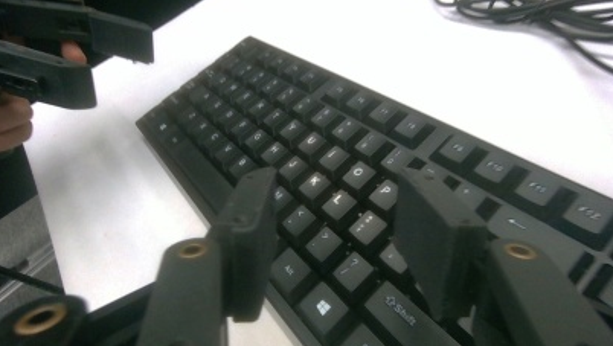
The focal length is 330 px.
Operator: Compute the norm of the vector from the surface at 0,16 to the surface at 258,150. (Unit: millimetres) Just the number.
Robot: 175
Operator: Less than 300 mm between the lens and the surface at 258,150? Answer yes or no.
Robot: Yes
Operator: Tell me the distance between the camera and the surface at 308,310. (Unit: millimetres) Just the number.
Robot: 139
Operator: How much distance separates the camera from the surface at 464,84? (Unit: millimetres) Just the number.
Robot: 218
